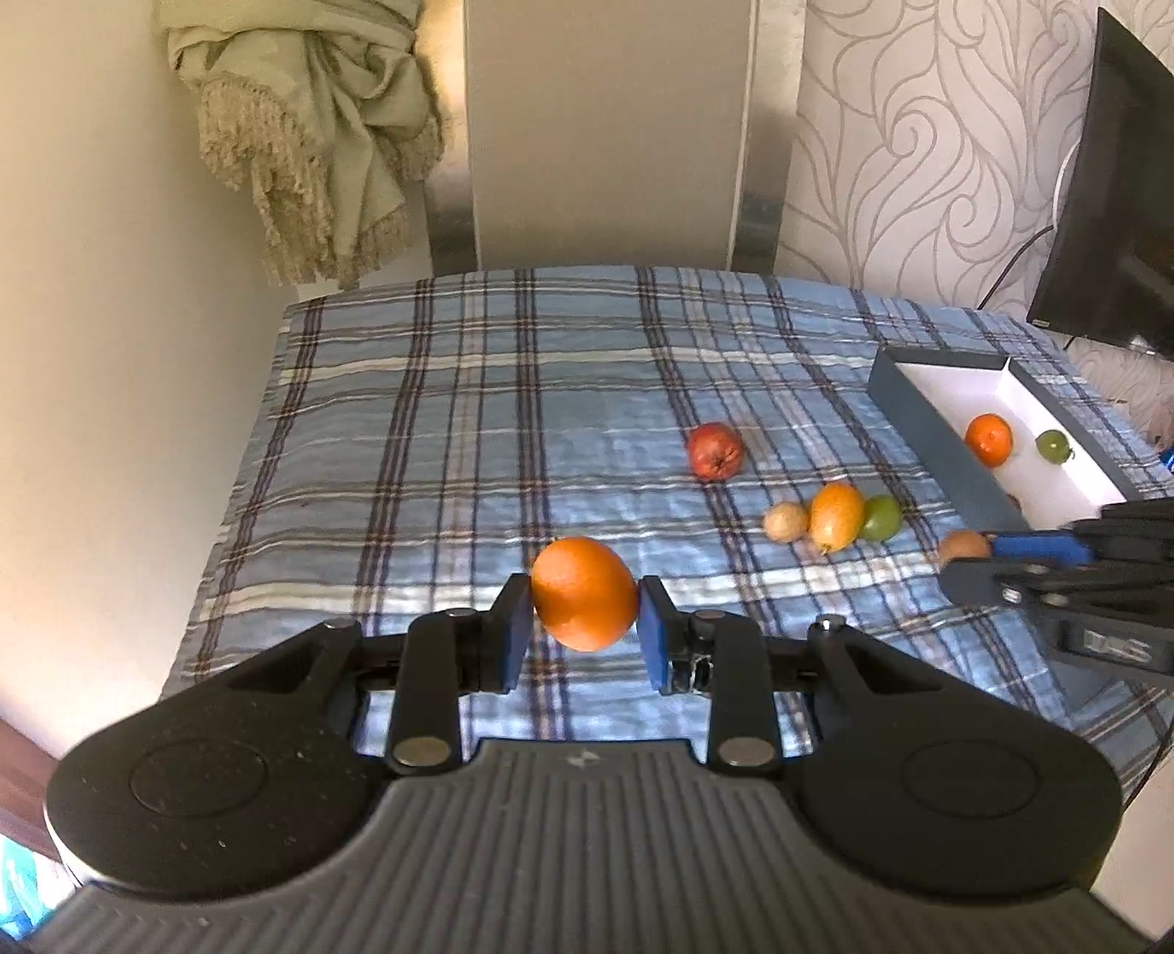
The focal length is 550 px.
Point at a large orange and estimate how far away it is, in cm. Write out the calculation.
Location: (580, 588)
Edge pixels: (550, 544), (615, 641)
Span in pixels = √((615 − 550)² + (641 − 544)²) = 117 px
Physical span ≈ 3.1 cm
Distance = focal length × physical span / span in pixels = 550 × 3.1 / 117 = 14.6 cm
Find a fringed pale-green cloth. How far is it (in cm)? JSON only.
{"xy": [315, 104], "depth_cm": 32.2}
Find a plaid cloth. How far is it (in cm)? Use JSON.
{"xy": [438, 428], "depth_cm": 35.4}
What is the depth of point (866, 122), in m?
0.511
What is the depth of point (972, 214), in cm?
57.9
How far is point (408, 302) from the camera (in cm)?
44.1
